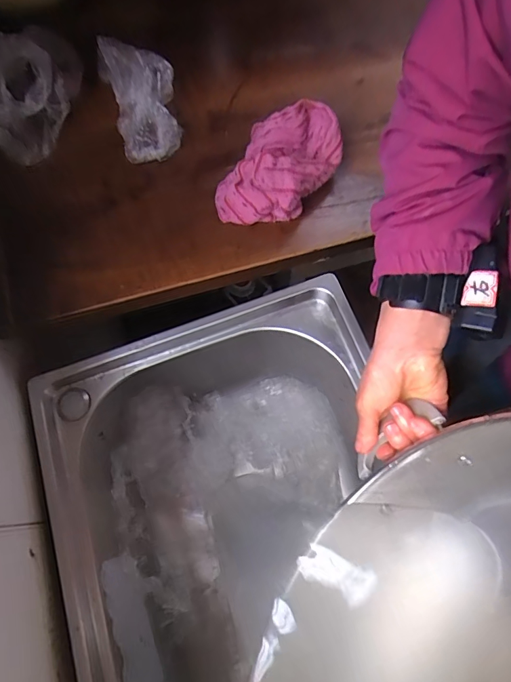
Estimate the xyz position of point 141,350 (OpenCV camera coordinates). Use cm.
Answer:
(-13.2, 1.1, 50.5)

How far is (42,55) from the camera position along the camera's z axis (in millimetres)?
471

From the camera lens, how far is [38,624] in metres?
0.402

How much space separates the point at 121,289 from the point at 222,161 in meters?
0.203

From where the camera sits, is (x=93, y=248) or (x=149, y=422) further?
(x=149, y=422)

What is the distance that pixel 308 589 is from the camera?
36.6 cm

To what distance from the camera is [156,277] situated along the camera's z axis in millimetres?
474

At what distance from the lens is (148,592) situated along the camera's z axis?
526mm

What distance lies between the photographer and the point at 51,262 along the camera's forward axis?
0.486 m

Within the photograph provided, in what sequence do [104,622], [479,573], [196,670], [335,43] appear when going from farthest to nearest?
[335,43]
[196,670]
[104,622]
[479,573]

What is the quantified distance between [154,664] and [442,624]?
322 mm

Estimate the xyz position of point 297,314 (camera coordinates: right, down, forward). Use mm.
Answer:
(50, -31, 516)

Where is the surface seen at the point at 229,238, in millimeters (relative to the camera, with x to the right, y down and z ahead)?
(-30, -116, 500)

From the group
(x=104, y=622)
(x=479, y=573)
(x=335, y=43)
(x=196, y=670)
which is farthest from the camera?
(x=335, y=43)

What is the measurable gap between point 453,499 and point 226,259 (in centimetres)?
32.6

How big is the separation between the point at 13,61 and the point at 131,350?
1.102 ft

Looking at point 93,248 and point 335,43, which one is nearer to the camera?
point 93,248

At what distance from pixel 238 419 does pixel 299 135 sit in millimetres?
385

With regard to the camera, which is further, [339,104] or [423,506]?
[339,104]

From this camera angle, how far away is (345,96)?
22.41 inches

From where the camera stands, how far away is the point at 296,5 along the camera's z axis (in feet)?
2.117

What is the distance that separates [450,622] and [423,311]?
0.246 metres

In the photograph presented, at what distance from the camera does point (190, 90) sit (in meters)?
0.629
